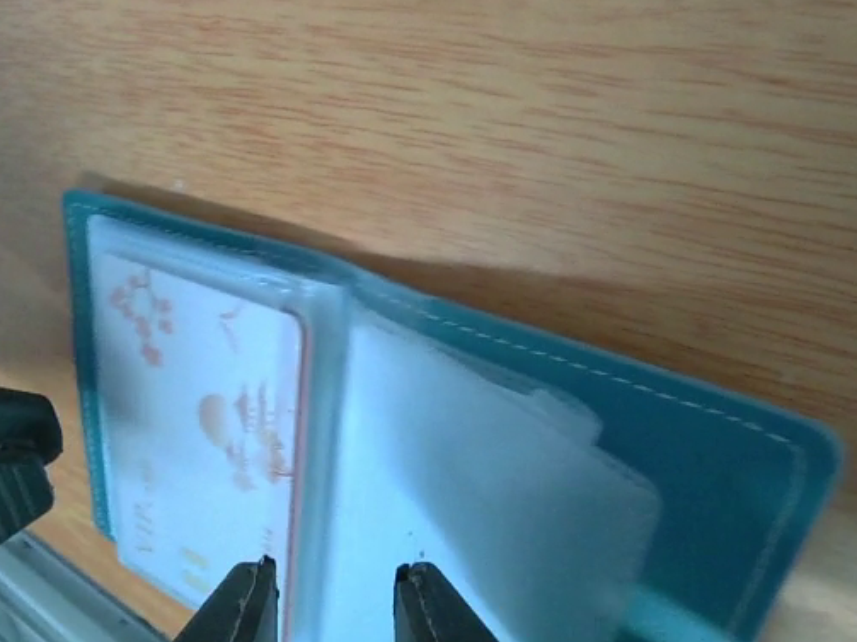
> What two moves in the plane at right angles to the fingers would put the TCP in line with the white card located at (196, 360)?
2.9 centimetres left, 1.2 centimetres up
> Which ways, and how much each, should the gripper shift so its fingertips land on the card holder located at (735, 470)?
5.6 centimetres right, 1.8 centimetres up, 0.6 centimetres forward
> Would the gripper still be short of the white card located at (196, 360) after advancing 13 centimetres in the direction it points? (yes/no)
no
